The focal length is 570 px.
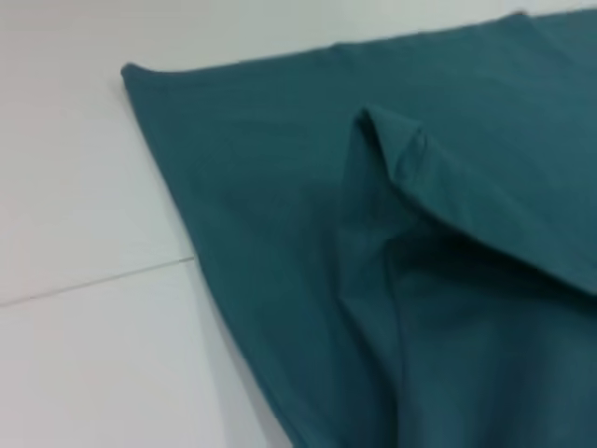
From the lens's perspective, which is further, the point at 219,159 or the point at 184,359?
the point at 219,159

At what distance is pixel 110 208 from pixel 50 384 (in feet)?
0.381

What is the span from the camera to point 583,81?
0.468m

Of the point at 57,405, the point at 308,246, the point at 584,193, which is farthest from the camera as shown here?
the point at 584,193

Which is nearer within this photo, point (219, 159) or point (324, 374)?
point (324, 374)

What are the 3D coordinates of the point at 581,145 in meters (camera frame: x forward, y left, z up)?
(0.400, -0.201, 0.058)

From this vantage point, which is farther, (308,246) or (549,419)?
(308,246)

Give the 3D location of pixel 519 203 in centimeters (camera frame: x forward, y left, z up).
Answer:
(34.6, -13.7, 1.5)

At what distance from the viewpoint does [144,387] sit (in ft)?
0.813

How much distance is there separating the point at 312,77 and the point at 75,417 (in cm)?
31.7

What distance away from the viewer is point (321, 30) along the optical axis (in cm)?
52.5

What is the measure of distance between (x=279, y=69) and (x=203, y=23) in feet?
0.360

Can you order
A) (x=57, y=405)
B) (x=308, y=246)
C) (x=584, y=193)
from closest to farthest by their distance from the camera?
(x=57, y=405)
(x=308, y=246)
(x=584, y=193)

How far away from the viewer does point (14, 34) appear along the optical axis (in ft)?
1.629

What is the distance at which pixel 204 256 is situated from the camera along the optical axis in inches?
12.02

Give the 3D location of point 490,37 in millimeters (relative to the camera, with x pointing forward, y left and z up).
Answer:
(525, -181, 174)

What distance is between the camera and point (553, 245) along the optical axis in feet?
1.046

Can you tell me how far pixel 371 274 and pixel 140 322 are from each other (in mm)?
117

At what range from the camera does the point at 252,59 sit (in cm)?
47.8

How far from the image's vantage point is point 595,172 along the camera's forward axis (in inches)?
14.85

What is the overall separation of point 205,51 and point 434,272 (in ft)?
0.970

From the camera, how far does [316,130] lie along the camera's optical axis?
15.81 inches

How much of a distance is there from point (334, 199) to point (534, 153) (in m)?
0.150
